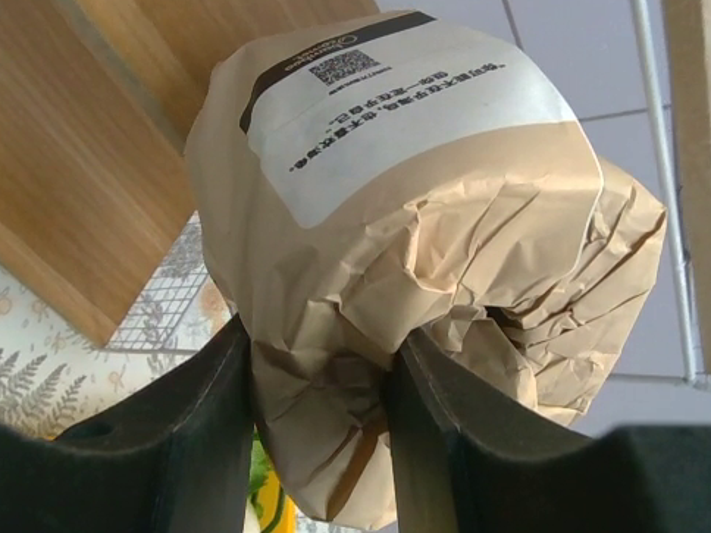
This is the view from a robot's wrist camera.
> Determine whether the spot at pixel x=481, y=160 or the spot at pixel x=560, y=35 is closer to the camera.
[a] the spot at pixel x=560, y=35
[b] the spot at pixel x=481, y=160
b
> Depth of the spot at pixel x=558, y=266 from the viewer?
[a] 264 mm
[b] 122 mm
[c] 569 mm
b
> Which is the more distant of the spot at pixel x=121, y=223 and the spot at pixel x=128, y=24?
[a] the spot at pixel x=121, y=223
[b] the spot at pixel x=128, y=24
a
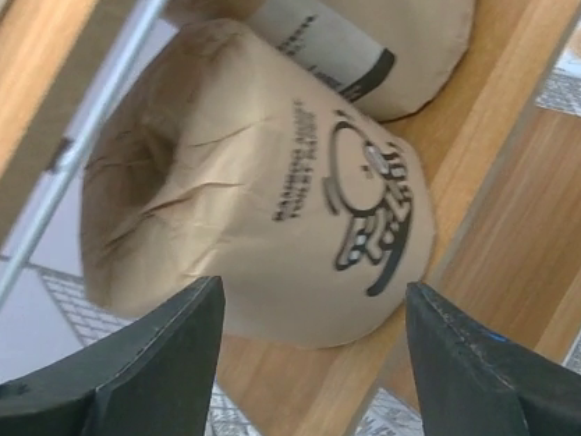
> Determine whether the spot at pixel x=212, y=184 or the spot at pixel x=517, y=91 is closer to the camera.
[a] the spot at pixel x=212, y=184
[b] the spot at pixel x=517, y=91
a
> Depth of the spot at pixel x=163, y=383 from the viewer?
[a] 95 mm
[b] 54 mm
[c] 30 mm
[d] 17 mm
a
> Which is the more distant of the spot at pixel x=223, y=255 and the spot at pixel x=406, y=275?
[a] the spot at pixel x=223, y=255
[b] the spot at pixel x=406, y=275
b
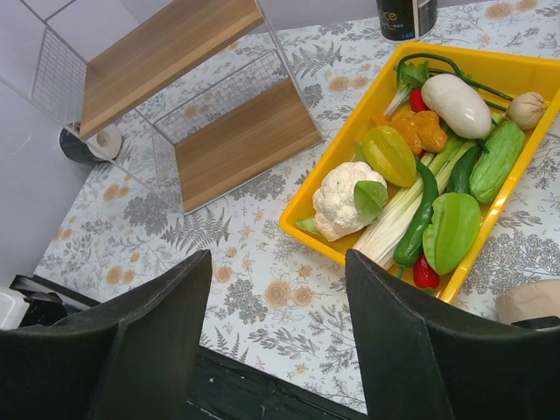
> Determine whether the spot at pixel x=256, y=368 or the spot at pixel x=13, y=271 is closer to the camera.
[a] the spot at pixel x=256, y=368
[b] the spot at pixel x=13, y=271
a
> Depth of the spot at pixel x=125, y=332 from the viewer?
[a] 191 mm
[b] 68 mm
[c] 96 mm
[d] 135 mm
b
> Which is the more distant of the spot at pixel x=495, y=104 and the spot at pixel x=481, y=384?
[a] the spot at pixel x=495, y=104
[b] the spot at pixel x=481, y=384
a
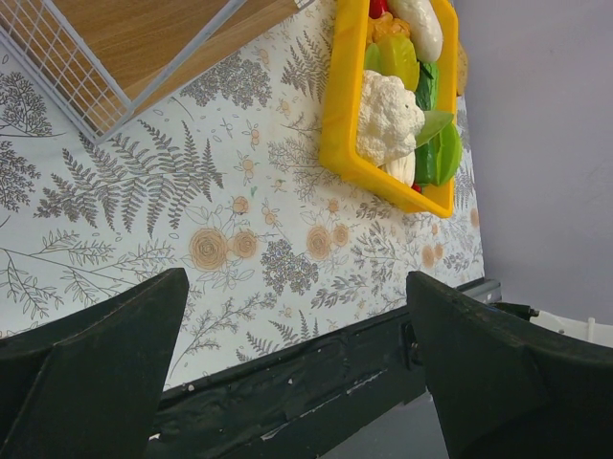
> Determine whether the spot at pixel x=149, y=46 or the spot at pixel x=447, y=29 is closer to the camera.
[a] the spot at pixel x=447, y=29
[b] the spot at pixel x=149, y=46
b
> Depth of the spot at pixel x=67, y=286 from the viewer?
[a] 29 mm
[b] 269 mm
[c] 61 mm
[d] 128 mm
b
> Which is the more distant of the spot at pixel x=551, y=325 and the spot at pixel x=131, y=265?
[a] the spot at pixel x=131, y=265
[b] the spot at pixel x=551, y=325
b
